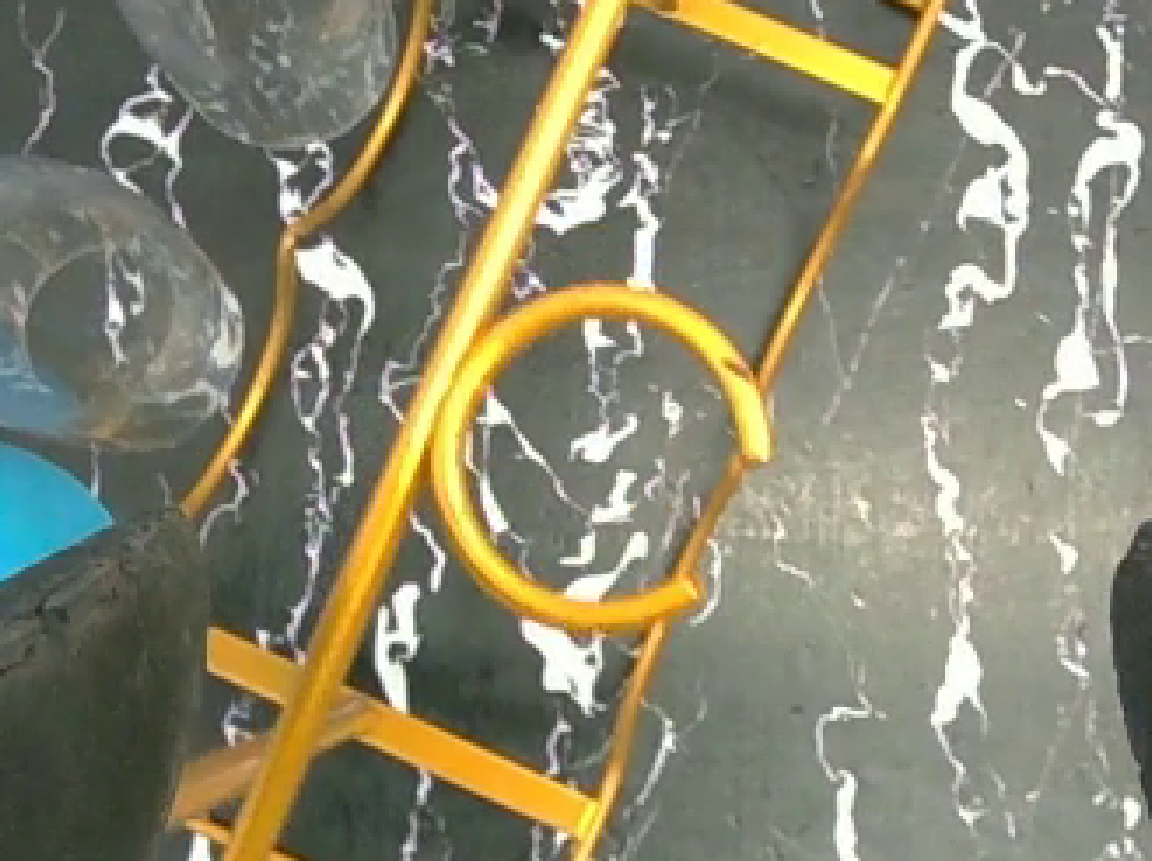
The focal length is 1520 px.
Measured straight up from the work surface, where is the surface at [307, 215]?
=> 0 cm.
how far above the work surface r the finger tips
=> 34 cm.
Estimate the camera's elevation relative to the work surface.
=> 49 cm.
